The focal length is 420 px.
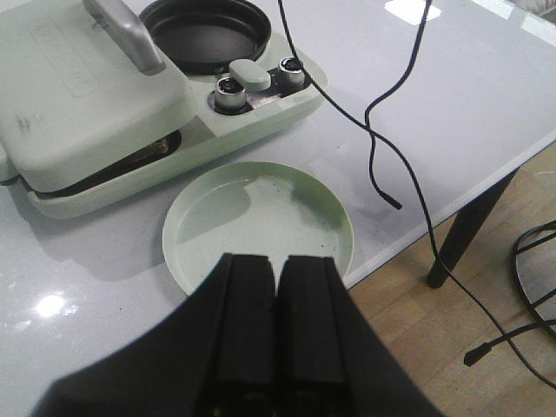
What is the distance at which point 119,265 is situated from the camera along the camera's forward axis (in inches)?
15.95

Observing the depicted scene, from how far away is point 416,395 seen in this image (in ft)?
0.221

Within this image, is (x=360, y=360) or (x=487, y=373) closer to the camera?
(x=360, y=360)

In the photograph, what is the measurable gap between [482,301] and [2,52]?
130.6 centimetres

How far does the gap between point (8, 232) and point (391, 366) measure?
446 millimetres

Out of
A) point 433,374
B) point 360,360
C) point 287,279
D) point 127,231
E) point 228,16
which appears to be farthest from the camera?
point 433,374

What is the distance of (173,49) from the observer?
1.768 ft

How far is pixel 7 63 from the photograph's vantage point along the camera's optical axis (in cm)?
41.6

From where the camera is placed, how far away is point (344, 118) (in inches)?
22.27

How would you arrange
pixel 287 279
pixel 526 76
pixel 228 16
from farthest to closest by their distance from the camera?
pixel 526 76 → pixel 228 16 → pixel 287 279

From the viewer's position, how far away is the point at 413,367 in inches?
44.82

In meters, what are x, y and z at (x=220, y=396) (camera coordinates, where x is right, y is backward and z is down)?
(-0.010, -0.073, 0.035)

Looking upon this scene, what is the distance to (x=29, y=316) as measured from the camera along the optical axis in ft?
1.210

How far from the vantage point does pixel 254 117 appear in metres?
0.463

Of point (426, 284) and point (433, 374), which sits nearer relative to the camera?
point (433, 374)

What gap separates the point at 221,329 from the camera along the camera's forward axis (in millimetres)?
82

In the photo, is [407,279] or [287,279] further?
[407,279]

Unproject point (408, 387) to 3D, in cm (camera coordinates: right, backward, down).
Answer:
(2.1, -6.9, 3.2)

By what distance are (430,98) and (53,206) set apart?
0.493 meters

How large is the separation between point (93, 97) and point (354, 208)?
284 millimetres

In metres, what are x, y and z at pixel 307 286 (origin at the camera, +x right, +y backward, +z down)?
(0.007, -0.097, 0.022)

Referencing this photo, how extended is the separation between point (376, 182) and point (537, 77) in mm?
363

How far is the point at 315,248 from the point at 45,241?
0.862 ft
